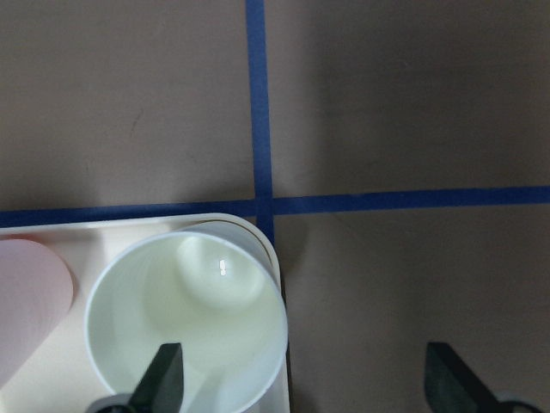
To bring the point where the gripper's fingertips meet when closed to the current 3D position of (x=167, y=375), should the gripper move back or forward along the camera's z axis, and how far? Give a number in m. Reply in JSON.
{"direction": "back", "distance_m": 0.036}

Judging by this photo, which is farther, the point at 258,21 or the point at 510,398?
the point at 510,398

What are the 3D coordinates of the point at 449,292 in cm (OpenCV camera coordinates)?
(10.0, 4.9, 23.2)

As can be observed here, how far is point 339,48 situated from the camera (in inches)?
8.41

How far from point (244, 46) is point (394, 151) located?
0.100 meters

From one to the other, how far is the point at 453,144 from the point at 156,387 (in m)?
0.190

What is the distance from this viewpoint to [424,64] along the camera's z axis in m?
0.214

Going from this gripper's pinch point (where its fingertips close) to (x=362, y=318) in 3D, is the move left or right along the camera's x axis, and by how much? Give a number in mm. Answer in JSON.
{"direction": "right", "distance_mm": 38}

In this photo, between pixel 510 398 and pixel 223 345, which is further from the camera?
pixel 510 398

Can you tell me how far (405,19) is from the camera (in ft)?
0.692

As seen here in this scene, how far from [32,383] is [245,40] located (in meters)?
0.241

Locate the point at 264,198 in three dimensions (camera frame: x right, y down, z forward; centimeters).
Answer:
(-0.7, -0.6, 22.6)

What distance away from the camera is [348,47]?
0.701ft

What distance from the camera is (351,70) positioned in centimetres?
21.5

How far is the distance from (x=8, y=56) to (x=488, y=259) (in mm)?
292

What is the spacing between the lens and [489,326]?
0.235 meters

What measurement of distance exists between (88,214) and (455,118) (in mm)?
213

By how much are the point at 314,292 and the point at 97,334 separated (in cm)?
11.9

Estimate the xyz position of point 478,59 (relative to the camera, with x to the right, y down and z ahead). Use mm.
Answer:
(108, -79, 213)

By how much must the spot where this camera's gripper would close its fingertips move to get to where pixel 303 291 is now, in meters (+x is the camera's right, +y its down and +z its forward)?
(0.003, -0.009, 0.074)

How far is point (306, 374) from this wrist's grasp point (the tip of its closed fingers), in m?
0.092

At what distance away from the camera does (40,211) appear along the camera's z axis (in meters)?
0.230

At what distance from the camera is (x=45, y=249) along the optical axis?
0.736 feet

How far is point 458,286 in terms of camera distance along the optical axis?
23.1cm
